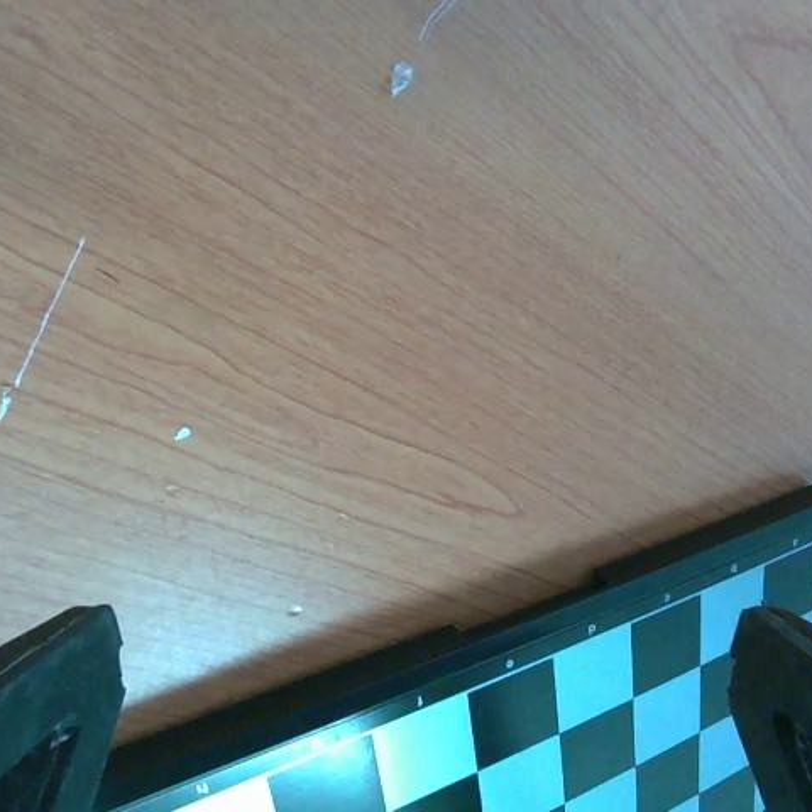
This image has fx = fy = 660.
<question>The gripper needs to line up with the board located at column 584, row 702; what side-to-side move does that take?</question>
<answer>5.5 cm to the right</answer>
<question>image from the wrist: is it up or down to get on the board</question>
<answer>down</answer>
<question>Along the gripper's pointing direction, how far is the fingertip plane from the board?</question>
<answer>~9.1 cm</answer>
